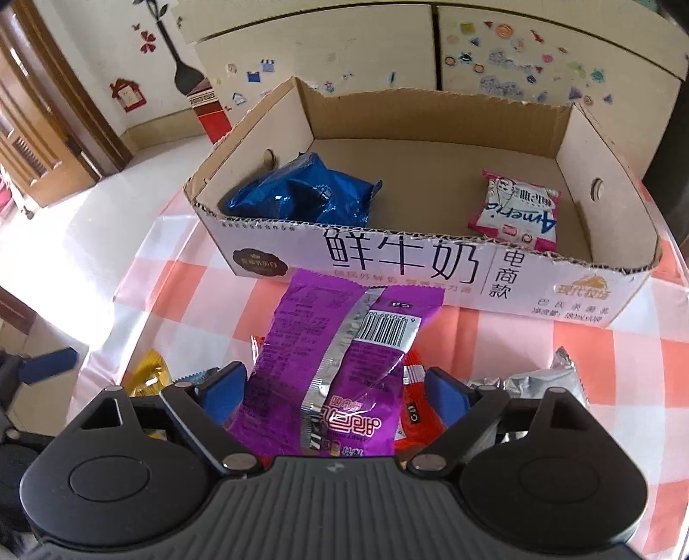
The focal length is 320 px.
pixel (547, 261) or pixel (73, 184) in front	pixel (547, 261)
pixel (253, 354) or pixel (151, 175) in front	pixel (253, 354)
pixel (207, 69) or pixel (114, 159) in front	pixel (207, 69)
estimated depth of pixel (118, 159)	102.2 cm
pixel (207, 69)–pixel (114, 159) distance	109.0 cm
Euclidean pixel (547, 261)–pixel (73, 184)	172.9 cm
